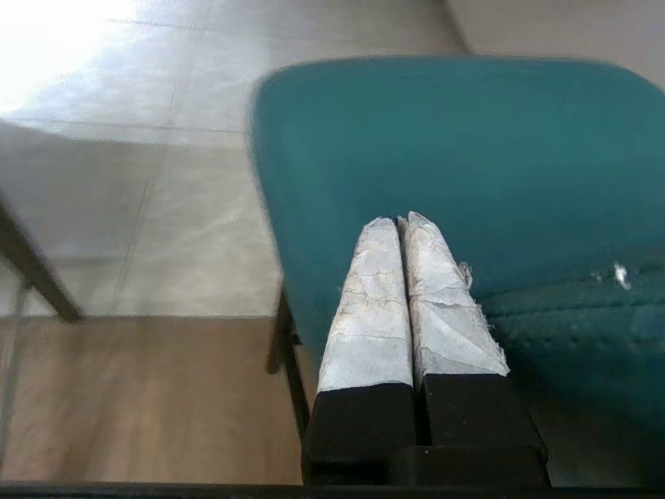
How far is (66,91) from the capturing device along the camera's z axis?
1281mm

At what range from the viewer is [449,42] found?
67.61 inches

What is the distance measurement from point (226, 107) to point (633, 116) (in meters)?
1.142

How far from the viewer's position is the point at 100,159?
1130mm

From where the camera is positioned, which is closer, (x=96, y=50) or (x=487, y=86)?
(x=487, y=86)

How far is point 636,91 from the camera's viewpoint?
383 millimetres

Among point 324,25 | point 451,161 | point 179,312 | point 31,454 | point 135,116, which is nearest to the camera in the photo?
point 451,161

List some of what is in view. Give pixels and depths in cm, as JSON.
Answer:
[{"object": "seat", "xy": [502, 152], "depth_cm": 30.8}]

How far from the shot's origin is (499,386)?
0.080 meters

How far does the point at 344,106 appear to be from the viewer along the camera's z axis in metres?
0.327

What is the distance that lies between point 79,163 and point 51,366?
52.8 centimetres

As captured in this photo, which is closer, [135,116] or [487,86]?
[487,86]

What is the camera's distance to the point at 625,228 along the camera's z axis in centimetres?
26.9

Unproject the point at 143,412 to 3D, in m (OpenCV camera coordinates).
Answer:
(-0.315, 0.274, 0.766)

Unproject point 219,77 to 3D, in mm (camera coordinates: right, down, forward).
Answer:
(-342, -525, 1400)

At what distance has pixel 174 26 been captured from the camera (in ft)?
5.107

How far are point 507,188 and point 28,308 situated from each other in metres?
0.899

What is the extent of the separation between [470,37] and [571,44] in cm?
60.6
